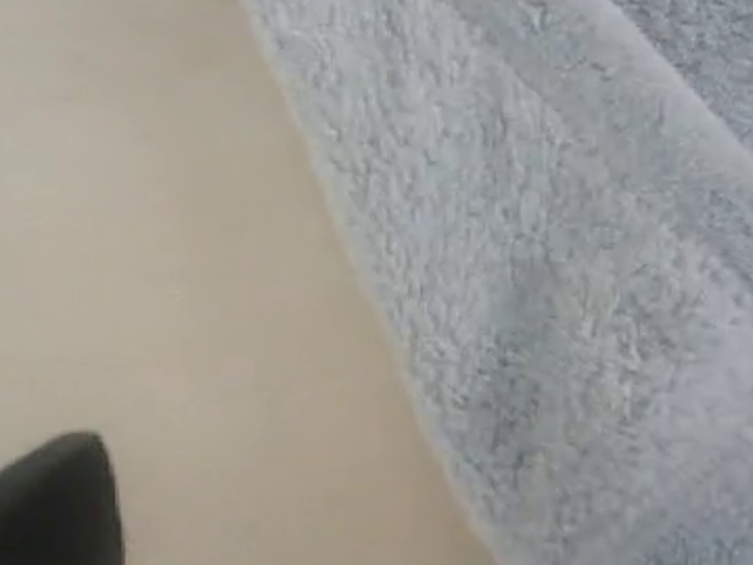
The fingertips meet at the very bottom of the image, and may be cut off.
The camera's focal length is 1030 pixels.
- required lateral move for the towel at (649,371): right
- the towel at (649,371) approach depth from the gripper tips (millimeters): 72
